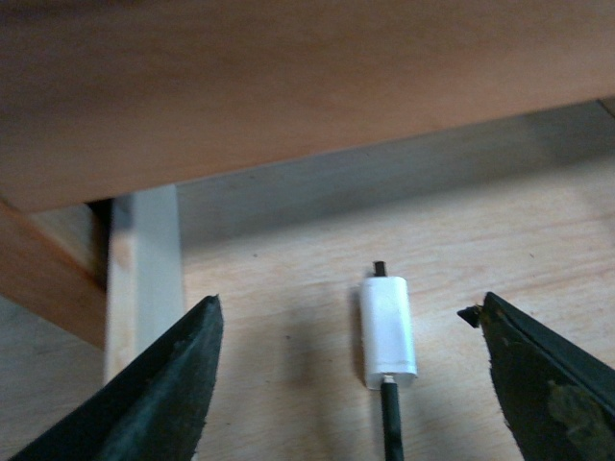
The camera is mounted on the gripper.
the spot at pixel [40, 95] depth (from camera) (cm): 9.2
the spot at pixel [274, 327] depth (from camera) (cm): 22.1
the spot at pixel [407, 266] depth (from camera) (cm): 23.7
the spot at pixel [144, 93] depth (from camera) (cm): 9.9
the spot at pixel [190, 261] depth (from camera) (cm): 23.3
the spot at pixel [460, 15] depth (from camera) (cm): 10.1
